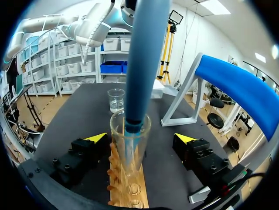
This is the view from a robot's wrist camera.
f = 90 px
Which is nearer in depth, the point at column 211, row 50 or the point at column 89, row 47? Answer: the point at column 89, row 47
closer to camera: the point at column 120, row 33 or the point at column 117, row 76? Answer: the point at column 120, row 33
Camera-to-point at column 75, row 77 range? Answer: 1.76 m
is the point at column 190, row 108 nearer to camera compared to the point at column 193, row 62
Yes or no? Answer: no
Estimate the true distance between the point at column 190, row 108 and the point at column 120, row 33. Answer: 1.88 m
